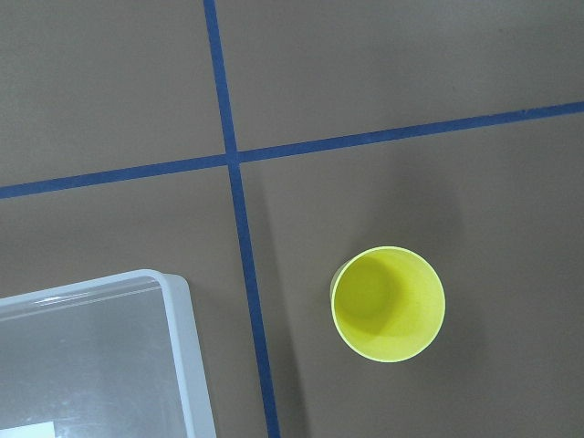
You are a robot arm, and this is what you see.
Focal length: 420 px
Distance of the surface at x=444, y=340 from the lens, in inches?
14.4 inches
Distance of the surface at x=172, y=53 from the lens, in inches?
14.5 inches
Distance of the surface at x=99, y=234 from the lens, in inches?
14.0 inches
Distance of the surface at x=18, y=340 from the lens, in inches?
13.6 inches
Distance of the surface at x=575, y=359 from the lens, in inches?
14.6 inches
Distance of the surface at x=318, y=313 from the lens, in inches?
14.3 inches
